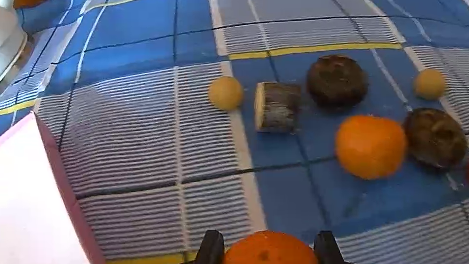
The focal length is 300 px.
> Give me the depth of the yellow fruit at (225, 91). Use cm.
19 cm
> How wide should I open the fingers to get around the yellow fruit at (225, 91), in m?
0.02 m
